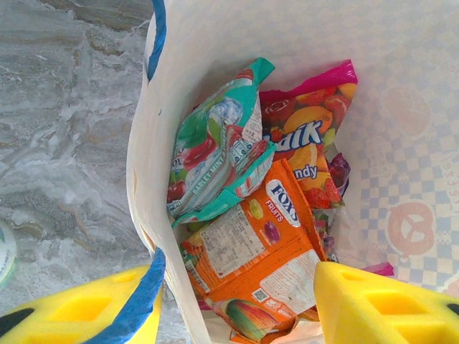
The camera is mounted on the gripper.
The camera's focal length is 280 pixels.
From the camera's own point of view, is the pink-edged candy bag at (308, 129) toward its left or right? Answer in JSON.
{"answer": "right"}
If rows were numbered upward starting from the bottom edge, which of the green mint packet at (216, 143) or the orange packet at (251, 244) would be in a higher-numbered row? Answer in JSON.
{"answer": "the green mint packet"}
